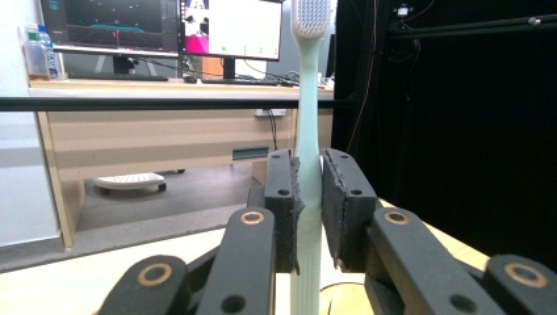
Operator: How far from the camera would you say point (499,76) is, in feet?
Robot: 3.3
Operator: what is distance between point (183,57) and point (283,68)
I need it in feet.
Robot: 2.1
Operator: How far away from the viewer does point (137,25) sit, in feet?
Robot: 4.9
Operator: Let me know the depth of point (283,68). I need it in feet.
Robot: 6.3
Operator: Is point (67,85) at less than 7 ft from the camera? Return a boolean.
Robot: True
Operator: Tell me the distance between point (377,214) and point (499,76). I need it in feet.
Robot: 4.0
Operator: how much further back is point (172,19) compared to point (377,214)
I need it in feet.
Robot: 4.8
